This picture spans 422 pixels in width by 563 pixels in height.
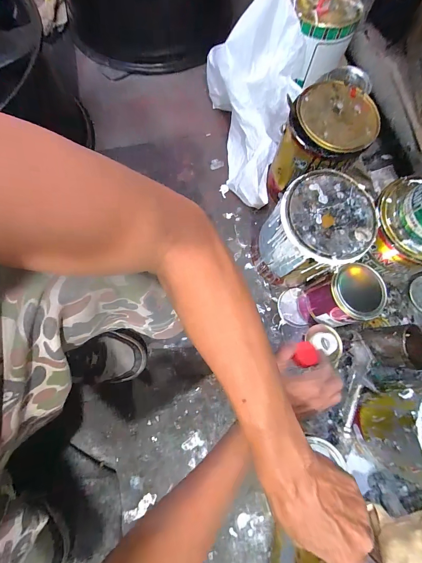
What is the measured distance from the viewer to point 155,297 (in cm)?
25.0

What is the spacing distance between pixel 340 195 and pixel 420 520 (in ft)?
1.77

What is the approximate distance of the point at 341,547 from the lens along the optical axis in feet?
0.75

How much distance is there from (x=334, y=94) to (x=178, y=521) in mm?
686

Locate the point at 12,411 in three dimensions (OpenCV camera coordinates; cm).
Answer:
(-17.9, 11.7, 24.2)

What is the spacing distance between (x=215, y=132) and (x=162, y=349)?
0.58 m

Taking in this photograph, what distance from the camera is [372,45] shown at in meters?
0.67

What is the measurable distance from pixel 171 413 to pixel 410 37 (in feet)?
3.11

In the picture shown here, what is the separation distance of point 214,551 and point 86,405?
35.1 cm

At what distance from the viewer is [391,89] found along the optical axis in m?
0.60

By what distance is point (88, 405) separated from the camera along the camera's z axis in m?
0.53

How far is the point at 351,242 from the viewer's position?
0.43 m

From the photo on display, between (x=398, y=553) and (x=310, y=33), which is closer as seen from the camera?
(x=398, y=553)

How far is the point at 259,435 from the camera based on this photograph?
228mm

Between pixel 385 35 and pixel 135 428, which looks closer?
pixel 135 428

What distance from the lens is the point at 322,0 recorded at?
24.31 inches

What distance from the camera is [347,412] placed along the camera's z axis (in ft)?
1.65

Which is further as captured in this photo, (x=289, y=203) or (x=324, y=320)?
(x=324, y=320)

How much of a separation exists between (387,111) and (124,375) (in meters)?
0.82

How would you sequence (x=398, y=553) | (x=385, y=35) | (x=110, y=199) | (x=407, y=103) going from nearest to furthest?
(x=110, y=199) → (x=398, y=553) → (x=407, y=103) → (x=385, y=35)

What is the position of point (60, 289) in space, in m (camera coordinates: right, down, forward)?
(-0.108, 0.006, 0.194)

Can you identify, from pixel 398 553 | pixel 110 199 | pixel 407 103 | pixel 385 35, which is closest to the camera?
pixel 110 199

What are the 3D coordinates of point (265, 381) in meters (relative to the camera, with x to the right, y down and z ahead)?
(0.045, 0.083, 0.223)
